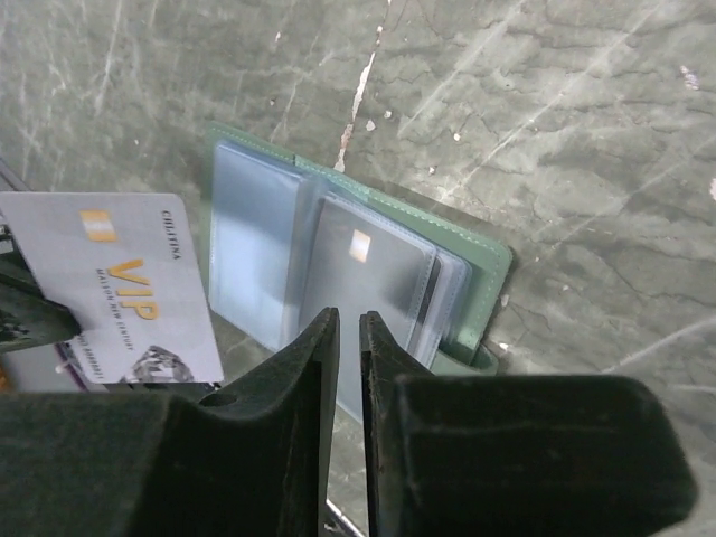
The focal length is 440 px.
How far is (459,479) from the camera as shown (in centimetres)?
3.0

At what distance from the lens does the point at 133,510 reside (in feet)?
0.09

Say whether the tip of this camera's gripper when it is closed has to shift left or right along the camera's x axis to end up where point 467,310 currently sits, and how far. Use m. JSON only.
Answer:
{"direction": "right", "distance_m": 0.039}

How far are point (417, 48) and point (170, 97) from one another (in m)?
0.15

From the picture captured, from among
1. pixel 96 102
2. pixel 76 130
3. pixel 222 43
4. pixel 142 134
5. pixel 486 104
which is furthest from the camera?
pixel 76 130

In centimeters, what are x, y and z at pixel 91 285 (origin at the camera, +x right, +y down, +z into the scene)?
(-9.3, 0.7, 14.7)

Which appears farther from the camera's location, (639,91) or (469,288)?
(469,288)

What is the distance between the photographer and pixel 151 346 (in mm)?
168

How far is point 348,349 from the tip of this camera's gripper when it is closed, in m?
0.04

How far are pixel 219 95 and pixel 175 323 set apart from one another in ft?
0.38

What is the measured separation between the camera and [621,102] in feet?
0.39

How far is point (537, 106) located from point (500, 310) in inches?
2.68

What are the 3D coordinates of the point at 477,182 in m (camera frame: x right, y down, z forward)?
(0.037, -0.028, 0.149)

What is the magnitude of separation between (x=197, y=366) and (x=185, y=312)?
3.0 centimetres

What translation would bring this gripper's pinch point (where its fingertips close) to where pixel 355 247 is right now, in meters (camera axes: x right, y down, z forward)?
(-0.001, -0.024, 0.022)

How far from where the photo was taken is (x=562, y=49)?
0.12 meters

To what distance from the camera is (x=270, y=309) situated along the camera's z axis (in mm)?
215

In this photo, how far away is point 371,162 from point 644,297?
0.338 feet

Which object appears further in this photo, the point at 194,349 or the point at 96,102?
the point at 96,102

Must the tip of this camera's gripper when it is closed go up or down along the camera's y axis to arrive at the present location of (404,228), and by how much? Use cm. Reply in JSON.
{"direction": "up", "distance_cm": 3.0}

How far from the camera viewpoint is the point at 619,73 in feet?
0.39

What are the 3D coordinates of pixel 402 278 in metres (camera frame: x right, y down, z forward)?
(0.013, 0.005, 0.161)

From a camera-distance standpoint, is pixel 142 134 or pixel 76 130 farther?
pixel 76 130

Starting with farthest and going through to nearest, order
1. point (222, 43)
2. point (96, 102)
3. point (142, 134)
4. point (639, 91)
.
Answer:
point (96, 102)
point (142, 134)
point (222, 43)
point (639, 91)

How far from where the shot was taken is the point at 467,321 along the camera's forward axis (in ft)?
0.51

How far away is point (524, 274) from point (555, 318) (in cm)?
1.7

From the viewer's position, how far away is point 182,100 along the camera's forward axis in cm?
23.0
